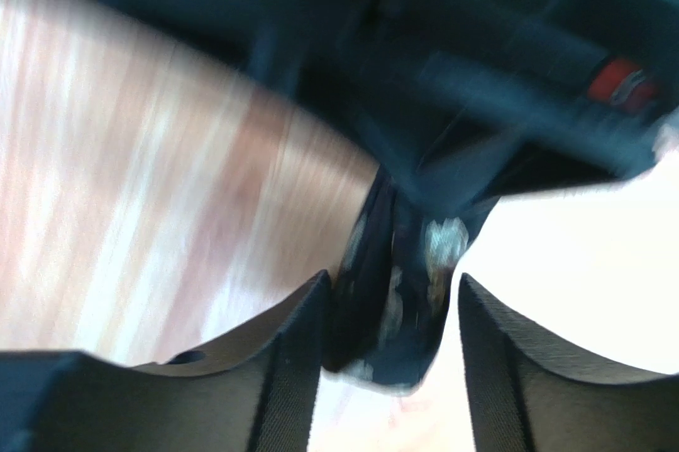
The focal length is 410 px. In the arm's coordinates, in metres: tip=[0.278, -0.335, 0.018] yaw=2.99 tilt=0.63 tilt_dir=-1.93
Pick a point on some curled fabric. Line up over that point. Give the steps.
Curled fabric: pixel (407, 247)
Spot straight below the gripper: (393, 281)
Error right in the image ≈ 0.004 m
Error up in the image ≈ 0.017 m
Image right, in the arm's axes = (cos(yaw), sin(yaw)) = (cos(2.99), sin(2.99)) = (-0.989, 0.151)
Image up, in the arm's axes = (-sin(yaw), cos(yaw)) = (-0.151, -0.989)
Move = error right × image right + error up × image up = 0.004 × (-0.989, 0.151) + 0.017 × (-0.151, -0.989) = (-0.007, -0.016) m
Target = tip + move = (0.278, -0.335) + (-0.007, -0.016) = (0.271, -0.351) m
Distance to move = √((-0.007)² + (-0.016)²) = 0.017 m
Already lined up (within 0.02 m)? 0.017 < 0.02, so yes
